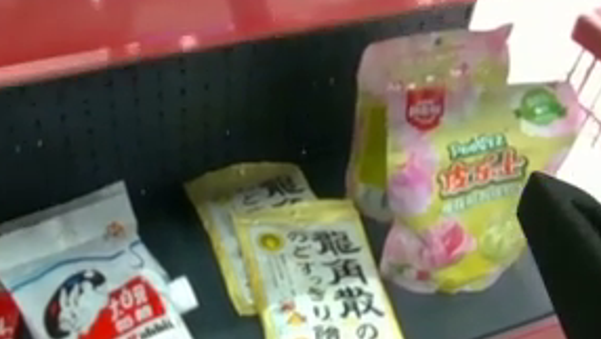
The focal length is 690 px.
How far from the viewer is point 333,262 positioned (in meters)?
0.677

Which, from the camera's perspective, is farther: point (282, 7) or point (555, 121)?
point (555, 121)

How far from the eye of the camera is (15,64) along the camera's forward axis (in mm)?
256

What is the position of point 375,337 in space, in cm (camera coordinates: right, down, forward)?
(6.6, 15.3, 62.7)

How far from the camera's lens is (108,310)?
58.0 centimetres

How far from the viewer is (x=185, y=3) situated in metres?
0.280

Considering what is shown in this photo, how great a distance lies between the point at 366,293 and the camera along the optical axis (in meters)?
0.658

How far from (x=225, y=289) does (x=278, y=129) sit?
0.672 ft

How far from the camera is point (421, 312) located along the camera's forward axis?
67.5cm

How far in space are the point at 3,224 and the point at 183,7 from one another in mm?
480

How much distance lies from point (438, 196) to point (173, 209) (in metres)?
0.277

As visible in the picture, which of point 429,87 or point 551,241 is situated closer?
point 551,241

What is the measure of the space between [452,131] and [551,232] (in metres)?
0.508

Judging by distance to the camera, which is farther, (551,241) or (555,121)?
(555,121)

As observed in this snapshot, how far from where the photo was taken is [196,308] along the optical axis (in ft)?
2.099

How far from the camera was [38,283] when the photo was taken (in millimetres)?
582

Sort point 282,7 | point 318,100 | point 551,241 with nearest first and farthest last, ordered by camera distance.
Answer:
1. point 551,241
2. point 282,7
3. point 318,100

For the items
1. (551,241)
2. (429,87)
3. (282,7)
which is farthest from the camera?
(429,87)

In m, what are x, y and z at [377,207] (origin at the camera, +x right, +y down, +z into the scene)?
(0.078, 0.042, 0.740)

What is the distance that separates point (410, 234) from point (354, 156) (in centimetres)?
10.0

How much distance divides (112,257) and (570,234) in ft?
1.805

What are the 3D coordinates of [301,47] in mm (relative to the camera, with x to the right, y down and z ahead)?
(-1, -124, 732)

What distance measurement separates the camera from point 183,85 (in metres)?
0.691
